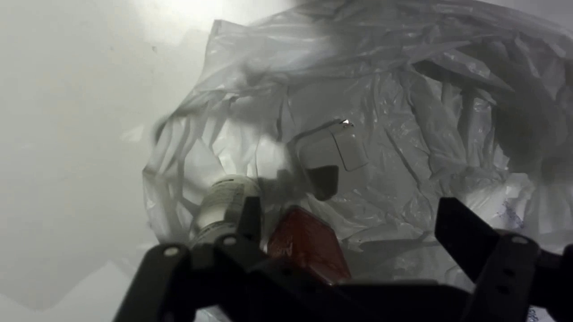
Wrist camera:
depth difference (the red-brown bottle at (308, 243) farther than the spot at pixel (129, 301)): 5 inches
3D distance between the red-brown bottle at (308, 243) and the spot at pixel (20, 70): 9 inches
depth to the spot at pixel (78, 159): 10 inches
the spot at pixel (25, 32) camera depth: 8 inches
